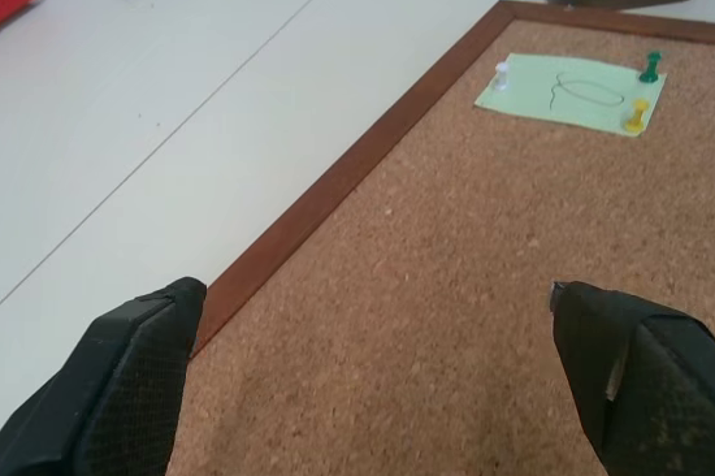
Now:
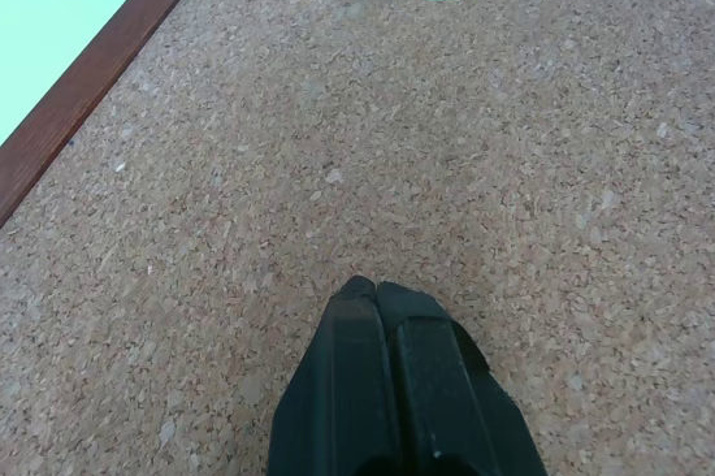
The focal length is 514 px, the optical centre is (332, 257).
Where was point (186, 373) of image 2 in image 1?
[429, 340]
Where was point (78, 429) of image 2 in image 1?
[361, 356]
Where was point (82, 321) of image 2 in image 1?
[363, 298]
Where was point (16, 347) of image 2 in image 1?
[322, 304]
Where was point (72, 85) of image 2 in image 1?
[357, 154]
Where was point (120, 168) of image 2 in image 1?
[388, 212]
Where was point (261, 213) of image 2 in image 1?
[482, 257]
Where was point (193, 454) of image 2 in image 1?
[431, 384]
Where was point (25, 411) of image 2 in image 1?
[329, 340]
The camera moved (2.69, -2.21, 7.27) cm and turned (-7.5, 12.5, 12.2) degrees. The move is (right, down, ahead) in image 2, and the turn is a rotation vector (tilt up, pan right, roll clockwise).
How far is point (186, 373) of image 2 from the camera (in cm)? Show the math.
Match in image 1: (429, 340)
Lens distortion: small
With the camera's turn undone = (429, 340) rotated by (7.5, -12.5, -12.2) degrees = (324, 261)
Shift in x = 324 - 186 = 138 px
Pixels from centre = 324 - 332 = -8 px
Depth = (focal length * move right - pixels from centre * move ahead) / shift = (514 * 2.69 - (-8) * 7.27) / 138 = (1382.66 - (-58.16)) / 138 = 1440.82 / 138 = 10.4 cm
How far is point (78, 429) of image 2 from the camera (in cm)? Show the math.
Match in image 1: (361, 356)
Lens distortion: small
With the camera's turn undone = (361, 356) rotated by (7.5, -12.5, -12.2) degrees = (262, 292)
Shift in x = 262 - 78 = 184 px
Pixels from centre = 262 - 332 = -70 px
Depth = (focal length * move right - pixels from centre * move ahead) / shift = (514 * 2.69 - (-70) * 7.27) / 184 = (1382.66 - (-508.9)) / 184 = 1891.56 / 184 = 10.3 cm
